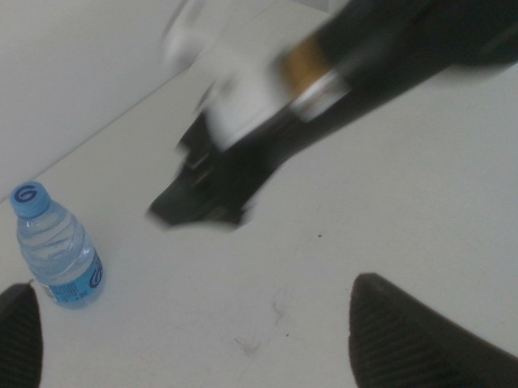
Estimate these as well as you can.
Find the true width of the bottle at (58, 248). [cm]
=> about 6.1 centimeters
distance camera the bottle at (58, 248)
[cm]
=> about 47.1 centimeters
